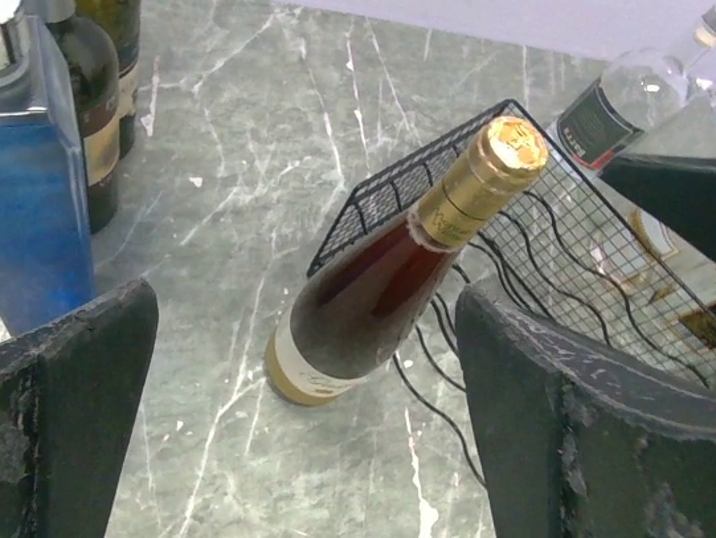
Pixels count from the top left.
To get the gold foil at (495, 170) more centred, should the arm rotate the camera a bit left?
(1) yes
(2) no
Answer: 2
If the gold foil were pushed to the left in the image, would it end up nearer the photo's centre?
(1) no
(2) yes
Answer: 2
